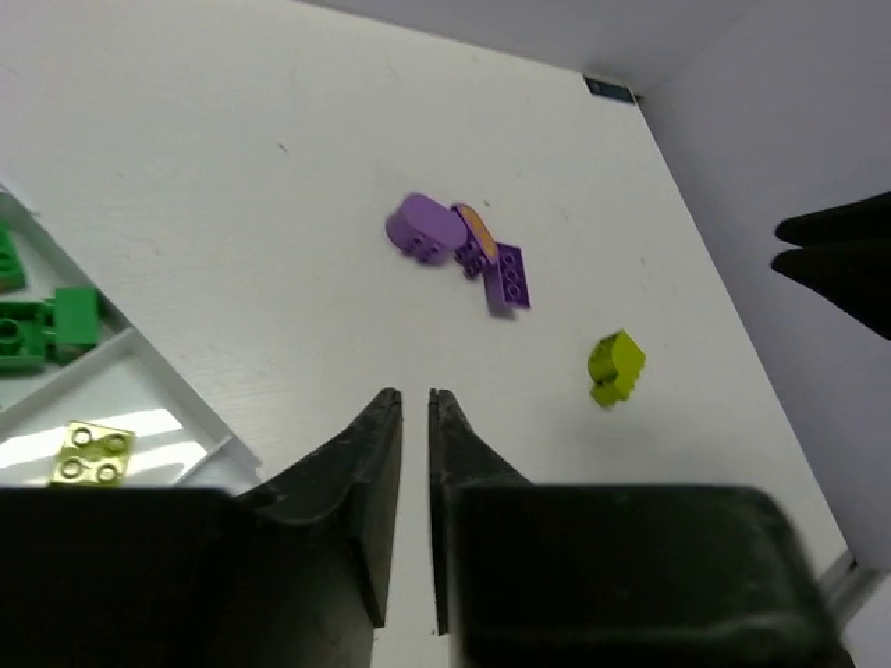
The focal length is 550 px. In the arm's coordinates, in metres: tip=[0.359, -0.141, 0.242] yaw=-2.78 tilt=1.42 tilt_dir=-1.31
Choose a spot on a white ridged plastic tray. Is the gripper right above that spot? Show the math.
White ridged plastic tray: pixel (121, 386)
Where the gripper would land: (223, 524)
Error right in the picture ≈ -0.071 m
Error up in the picture ≈ 0.069 m
Picture right, in the arm's axes = (cos(yaw), sin(yaw)) = (cos(-2.78), sin(-2.78)) = (-0.935, -0.354)
Picture up, in the arm's axes = (-sin(yaw), cos(yaw)) = (0.354, -0.935)
Move = error right · picture right + error up · picture up = -0.071 · (-0.935, -0.354) + 0.069 · (0.354, -0.935) = (0.091, -0.039) m
Goal = tip + move = (0.359, -0.141) + (0.091, -0.039) = (0.450, -0.180) m
Distance to move = √(0.091² + (-0.039)²) = 0.099 m
Lined up (within 0.02 m)? 0.099 ≥ 0.02, so no
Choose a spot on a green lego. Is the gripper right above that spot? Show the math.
Green lego: pixel (617, 361)
Where the gripper would land: (223, 524)
Error right in the picture ≈ 0.320 m
Error up in the picture ≈ 0.173 m
Picture right, in the arm's axes = (cos(yaw), sin(yaw)) = (cos(-2.78), sin(-2.78)) = (-0.935, -0.354)
Picture up, in the arm's axes = (-sin(yaw), cos(yaw)) = (0.354, -0.935)
Move = error right · picture right + error up · picture up = 0.320 · (-0.935, -0.354) + 0.173 · (0.354, -0.935) = (-0.238, -0.275) m
Goal = tip + move = (0.359, -0.141) + (-0.238, -0.275) = (0.121, -0.416) m
Distance to move = √((-0.238)² + (-0.275)²) = 0.364 m
Lined up (within 0.02 m)? 0.364 ≥ 0.02, so no
